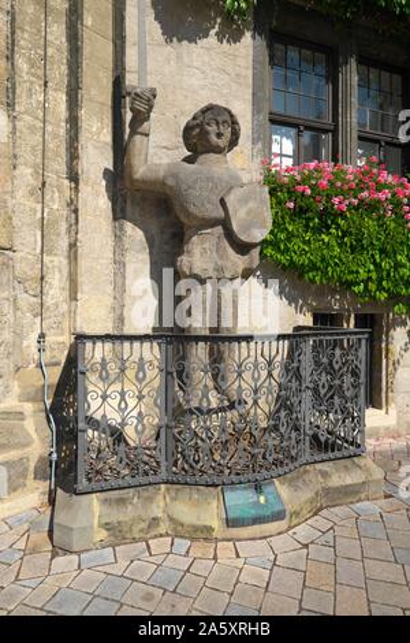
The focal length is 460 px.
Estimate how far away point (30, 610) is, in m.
2.170
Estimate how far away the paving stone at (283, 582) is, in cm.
242.0
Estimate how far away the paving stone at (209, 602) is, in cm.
225.2
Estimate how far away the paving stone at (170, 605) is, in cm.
222.5
